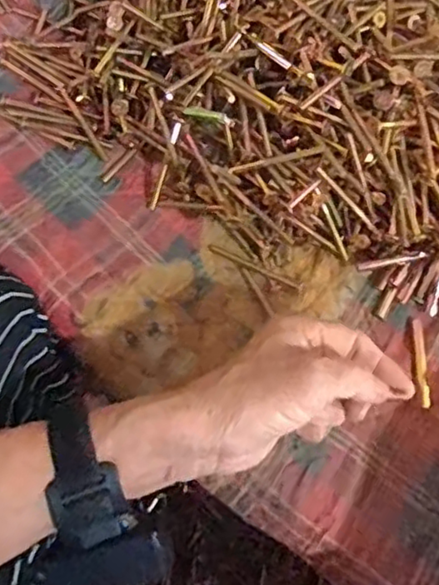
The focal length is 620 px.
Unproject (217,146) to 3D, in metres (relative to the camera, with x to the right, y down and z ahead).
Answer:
(-0.002, -0.109, 0.448)

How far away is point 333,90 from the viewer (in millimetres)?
418

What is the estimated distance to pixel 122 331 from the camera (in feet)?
1.379

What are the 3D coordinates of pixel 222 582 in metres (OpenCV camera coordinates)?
(0.003, 0.309, 0.744)

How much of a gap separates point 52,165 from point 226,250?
14.6 centimetres

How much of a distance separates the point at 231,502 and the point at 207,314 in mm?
119

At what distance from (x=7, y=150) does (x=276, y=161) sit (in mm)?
202

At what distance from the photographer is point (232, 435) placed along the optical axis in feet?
1.090

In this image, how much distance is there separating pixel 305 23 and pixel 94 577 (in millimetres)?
629

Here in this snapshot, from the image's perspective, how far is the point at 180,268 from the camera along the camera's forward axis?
0.437m

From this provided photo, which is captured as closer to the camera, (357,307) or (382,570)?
(382,570)

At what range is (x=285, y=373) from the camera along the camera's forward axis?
331mm

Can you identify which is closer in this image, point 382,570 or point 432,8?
point 382,570

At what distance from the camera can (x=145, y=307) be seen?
0.429 meters

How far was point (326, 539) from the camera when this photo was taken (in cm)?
40.4

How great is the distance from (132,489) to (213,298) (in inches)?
5.56

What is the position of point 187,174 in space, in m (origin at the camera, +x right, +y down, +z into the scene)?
(-0.023, -0.088, 0.445)

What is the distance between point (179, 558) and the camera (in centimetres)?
74.7

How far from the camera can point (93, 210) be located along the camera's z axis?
0.448 m

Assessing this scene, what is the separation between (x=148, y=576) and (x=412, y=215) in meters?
0.524
